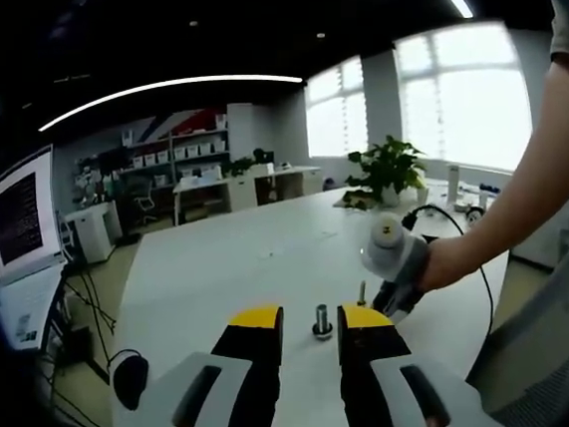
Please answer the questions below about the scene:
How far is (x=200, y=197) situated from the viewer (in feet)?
15.37

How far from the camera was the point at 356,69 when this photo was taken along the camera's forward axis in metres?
2.96

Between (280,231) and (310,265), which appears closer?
(310,265)

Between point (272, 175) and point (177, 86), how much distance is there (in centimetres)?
384.4

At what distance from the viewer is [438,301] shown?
1.058ft

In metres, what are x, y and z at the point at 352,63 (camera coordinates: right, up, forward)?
(1.153, 2.751, 2.989)

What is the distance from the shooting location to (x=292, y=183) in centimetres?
367.7

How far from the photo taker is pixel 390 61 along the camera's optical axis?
220.1 centimetres

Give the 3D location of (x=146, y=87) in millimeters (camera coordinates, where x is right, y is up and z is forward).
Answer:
(-2811, 2450, 2952)

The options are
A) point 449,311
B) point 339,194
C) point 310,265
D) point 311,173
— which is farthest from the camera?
point 311,173

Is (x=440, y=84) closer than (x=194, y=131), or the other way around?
(x=440, y=84)

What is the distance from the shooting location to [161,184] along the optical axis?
4.67 metres

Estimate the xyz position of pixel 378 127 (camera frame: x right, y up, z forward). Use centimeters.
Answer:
(139.3, 132.1, 278.4)

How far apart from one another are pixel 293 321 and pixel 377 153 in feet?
3.19

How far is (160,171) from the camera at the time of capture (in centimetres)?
470.7

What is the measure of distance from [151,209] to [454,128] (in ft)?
19.46

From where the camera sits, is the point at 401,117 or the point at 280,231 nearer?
the point at 280,231

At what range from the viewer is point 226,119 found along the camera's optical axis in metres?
5.30

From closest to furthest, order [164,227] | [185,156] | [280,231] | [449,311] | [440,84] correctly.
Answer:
[449,311] < [280,231] < [440,84] < [164,227] < [185,156]

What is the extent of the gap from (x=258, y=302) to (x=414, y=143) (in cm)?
287.2

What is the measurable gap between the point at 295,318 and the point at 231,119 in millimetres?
5939

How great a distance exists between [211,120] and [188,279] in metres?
5.67

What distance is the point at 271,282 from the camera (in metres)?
0.50
